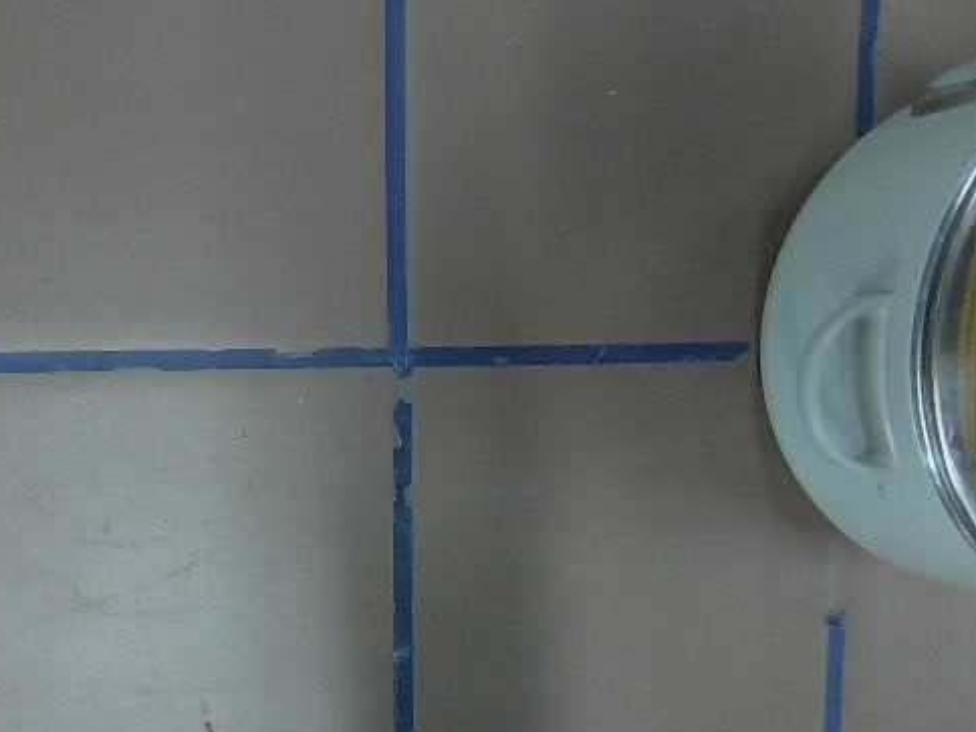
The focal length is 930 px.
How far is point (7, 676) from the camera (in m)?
0.476
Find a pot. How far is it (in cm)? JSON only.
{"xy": [845, 432], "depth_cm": 38.9}
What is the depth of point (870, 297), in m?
0.368
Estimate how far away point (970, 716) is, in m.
0.521
